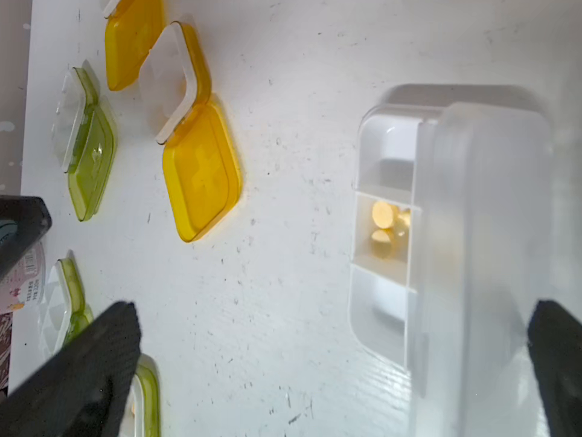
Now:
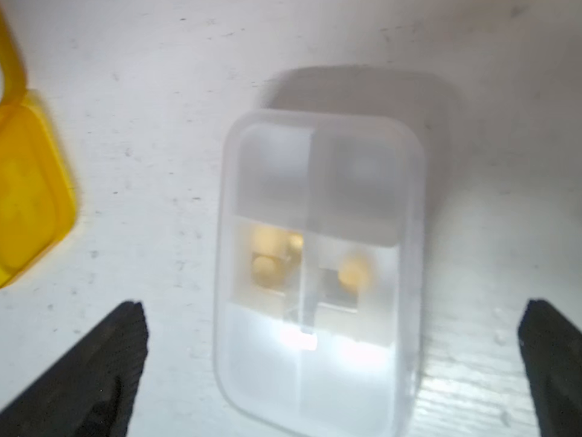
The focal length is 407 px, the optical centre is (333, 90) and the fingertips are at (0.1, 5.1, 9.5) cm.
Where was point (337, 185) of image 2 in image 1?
[440, 168]
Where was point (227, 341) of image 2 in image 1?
[349, 301]
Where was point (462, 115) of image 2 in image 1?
[564, 110]
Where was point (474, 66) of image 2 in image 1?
[574, 62]
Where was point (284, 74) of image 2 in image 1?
[399, 76]
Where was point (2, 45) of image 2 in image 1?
[197, 60]
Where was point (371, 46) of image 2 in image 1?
[475, 47]
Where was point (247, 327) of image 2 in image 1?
[365, 289]
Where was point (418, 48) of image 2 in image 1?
[519, 48]
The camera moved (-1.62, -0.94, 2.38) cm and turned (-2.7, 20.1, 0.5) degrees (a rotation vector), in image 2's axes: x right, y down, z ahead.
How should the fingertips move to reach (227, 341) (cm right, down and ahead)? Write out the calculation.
In image 1: (349, 301)
Lens distortion: small
With the camera's turn undone = (349, 301) rotated by (2.7, -20.1, -0.5) degrees = (205, 287)
Disparity in y = 287 - 341 = -54 px
Pixels from centre = 287 - 90 = 197 px
Depth = (focal length · move down - pixels from centre · move ahead) / disparity = (407 · (-0.94) - 197 · 2.38) / (-54) = (-382.58 - 468.86) / (-54) = -851.44 / (-54) = 15.8 cm
Right of the camera ≈ -4.1 cm
Down from the camera ≈ 9.1 cm
Offset = (right, down, depth) - fingertips = (-4.1, 9.1, 15.8) - (0.1, 5.1, 9.5) = (-4.2, 4.0, 6.3) cm
Between the fingers? no
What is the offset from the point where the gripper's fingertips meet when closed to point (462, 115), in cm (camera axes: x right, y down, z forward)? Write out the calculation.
In image 1: (564, 110)
Lens distortion: small
With the camera's turn undone = (564, 110) rotated by (2.7, -20.1, -0.5) degrees = (401, 88)
Disparity in x = 401 - 462 = -61 px
Pixels from centre = 401 - 333 = 68 px
Depth = (focal length · move right - pixels from centre · move ahead) / disparity = (407 · (-1.62) - 68 · 2.38) / (-61) = (-659.34 - 161.84) / (-61) = -821.18 / (-61) = 13.5 cm
Right of the camera = (x - centre x) · depth / focal length = (462 - 333) · 13.5 / 407 = 4.3 cm
Down from the camera = (y - centre y) · depth / focal length = (115 - 90) · 13.5 / 407 = 0.8 cm
Offset = (right, down, depth) - fingertips = (4.3, 0.8, 13.5) - (0.1, 5.1, 9.5) = (4.2, -4.3, 4.0) cm
Between the fingers? no
